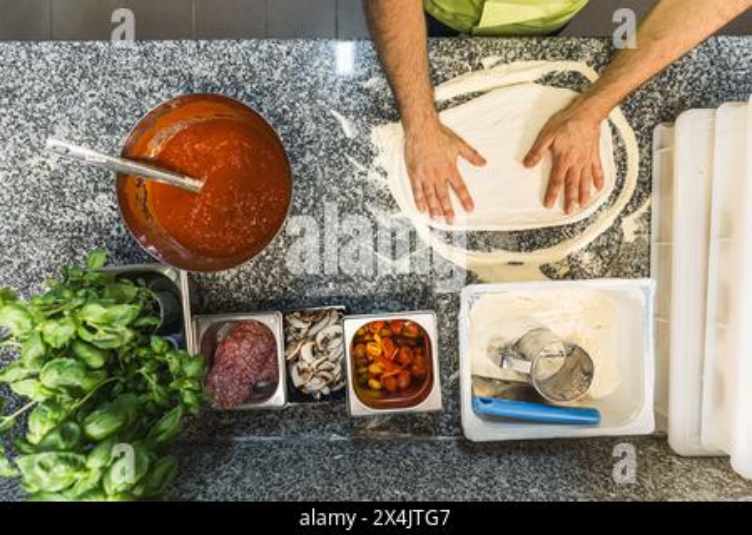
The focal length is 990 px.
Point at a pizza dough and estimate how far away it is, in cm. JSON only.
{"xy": [502, 256], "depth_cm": 181.1}
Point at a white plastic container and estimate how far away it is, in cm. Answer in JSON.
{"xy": [627, 356], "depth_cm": 172.4}
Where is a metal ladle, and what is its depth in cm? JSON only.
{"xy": [121, 164], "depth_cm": 154.5}
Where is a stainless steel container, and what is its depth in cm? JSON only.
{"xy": [435, 363], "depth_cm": 171.7}
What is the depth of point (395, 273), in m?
1.807
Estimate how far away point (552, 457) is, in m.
1.693
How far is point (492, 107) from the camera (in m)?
1.788
